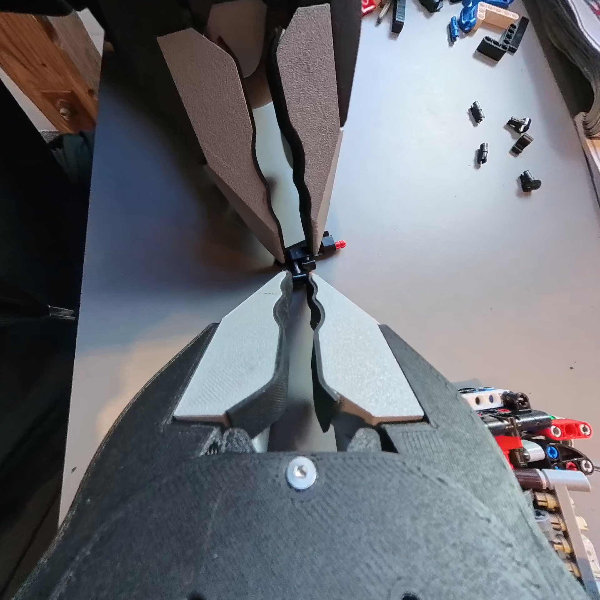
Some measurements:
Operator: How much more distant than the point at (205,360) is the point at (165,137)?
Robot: That's about 8.9 centimeters.
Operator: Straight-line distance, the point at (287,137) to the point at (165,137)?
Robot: Somewhere around 10.1 centimeters.
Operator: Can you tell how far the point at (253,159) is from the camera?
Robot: I'd estimate 11.4 centimeters.
